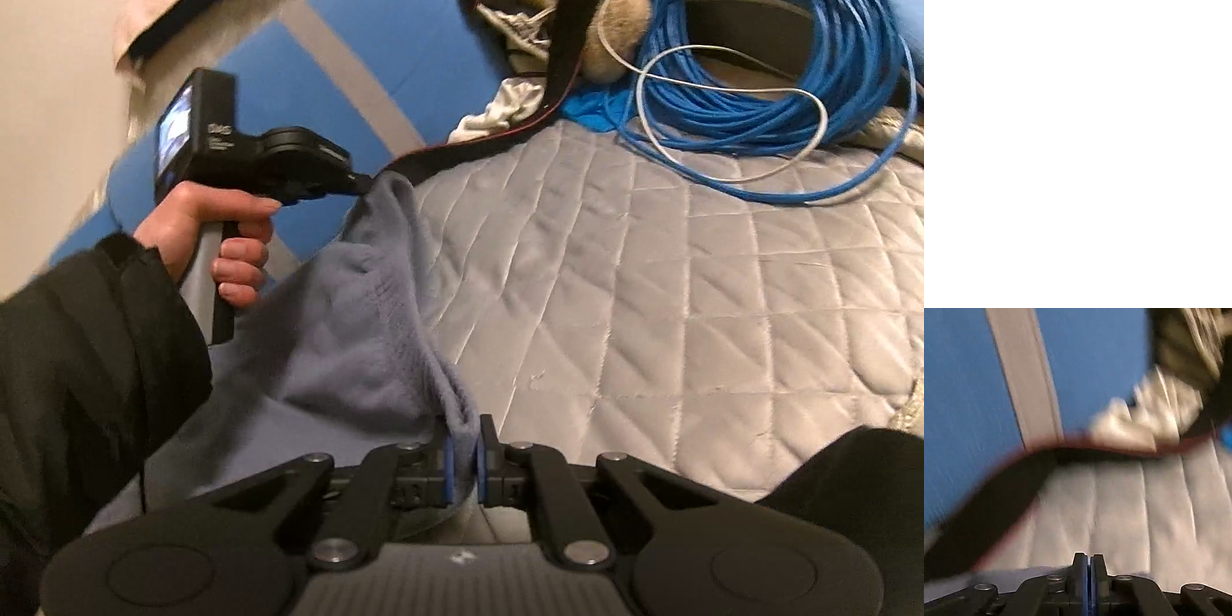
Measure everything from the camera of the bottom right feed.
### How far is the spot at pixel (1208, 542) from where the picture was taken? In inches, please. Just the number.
9.5

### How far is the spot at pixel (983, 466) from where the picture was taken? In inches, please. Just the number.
10.7

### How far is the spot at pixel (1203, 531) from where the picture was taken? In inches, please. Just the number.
9.8

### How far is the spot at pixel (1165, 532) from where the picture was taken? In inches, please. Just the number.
9.7

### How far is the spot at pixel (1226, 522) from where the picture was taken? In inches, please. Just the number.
10.1

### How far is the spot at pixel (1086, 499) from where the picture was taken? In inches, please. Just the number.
10.4

